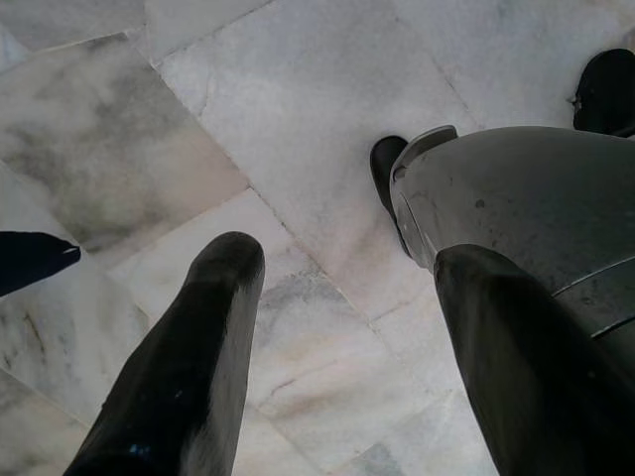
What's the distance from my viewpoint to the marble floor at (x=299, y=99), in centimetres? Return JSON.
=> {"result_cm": 57.5}
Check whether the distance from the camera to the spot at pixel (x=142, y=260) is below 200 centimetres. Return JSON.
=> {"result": true}
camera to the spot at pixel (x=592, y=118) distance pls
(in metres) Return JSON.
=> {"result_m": 0.544}
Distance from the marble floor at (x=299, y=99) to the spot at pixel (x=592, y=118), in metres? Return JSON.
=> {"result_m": 0.398}
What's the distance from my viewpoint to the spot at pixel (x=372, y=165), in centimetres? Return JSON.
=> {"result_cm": 58.3}
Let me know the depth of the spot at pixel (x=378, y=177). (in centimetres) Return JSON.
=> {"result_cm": 57.5}
